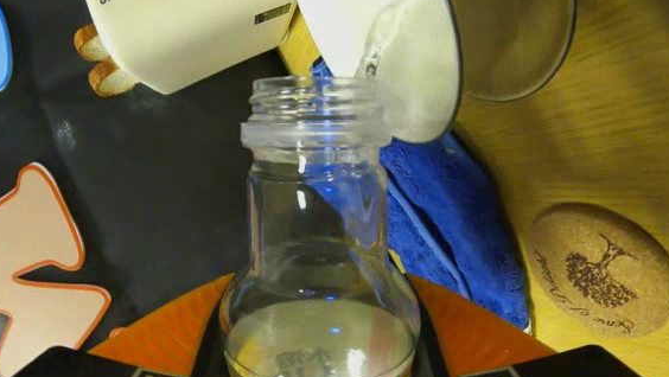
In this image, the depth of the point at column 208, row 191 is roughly 44.9 centimeters.
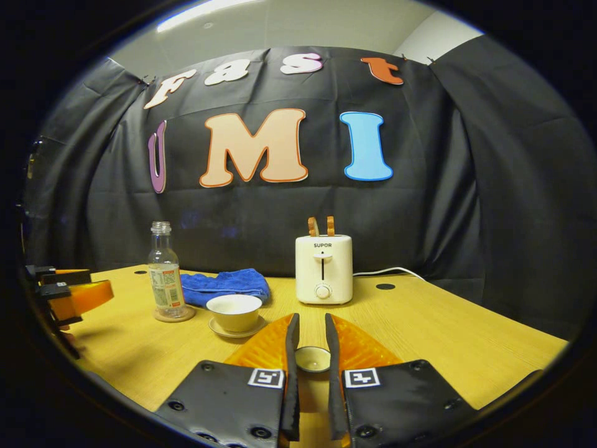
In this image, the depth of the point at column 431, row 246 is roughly 57.5 centimeters.
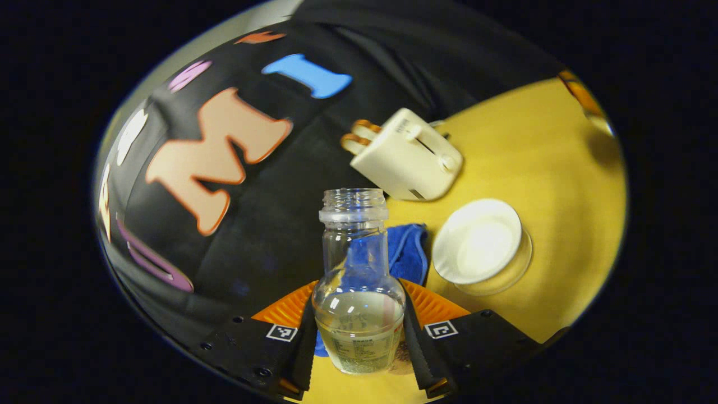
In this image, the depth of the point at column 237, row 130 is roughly 35.5 centimeters.
